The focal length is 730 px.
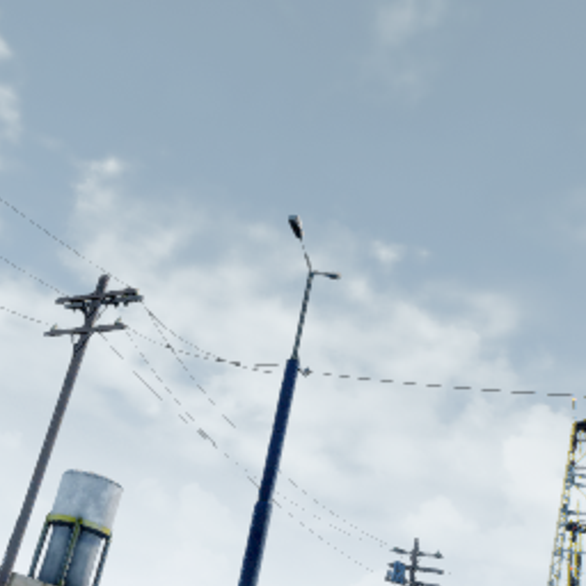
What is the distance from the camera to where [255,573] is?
11393 mm

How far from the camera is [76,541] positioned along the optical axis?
43412 mm

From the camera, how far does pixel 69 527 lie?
143ft

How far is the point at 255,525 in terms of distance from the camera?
11776mm
